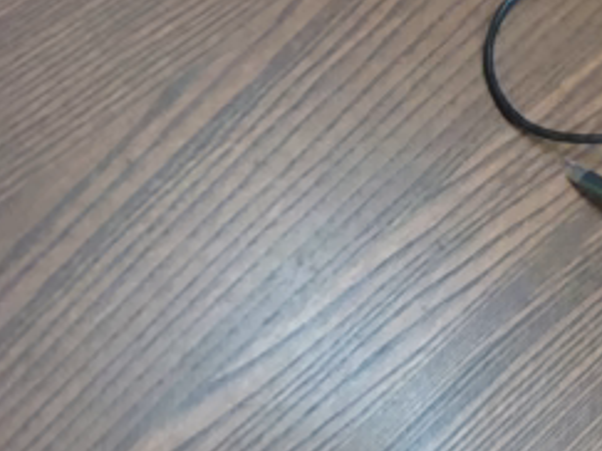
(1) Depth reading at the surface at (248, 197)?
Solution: Approximately 15.2 inches.
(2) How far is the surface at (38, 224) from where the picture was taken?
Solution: Approximately 15.1 inches.
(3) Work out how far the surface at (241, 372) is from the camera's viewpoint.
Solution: Approximately 14.3 inches.
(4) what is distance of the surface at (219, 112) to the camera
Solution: Approximately 15.7 inches.
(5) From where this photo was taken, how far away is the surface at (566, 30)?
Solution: Approximately 16.1 inches.
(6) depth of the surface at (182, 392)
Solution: Approximately 14.2 inches.
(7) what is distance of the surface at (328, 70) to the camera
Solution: Approximately 15.9 inches.
